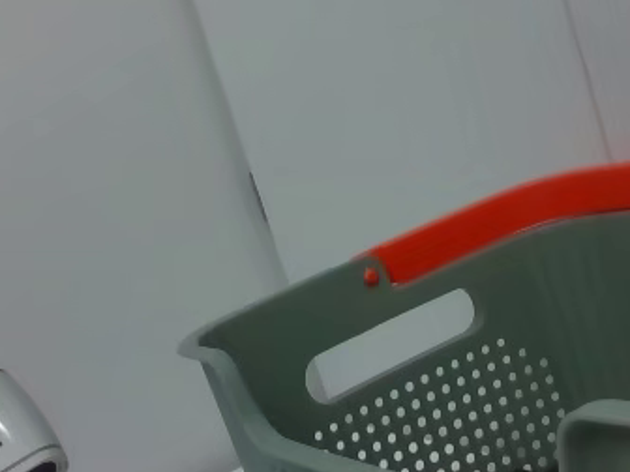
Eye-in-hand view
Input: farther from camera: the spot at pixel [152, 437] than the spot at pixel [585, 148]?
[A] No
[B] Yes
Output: B
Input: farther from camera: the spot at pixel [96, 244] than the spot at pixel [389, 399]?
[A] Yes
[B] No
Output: A
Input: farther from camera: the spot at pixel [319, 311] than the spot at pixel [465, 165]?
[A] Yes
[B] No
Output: B
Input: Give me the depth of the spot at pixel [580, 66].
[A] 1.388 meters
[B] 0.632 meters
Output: B
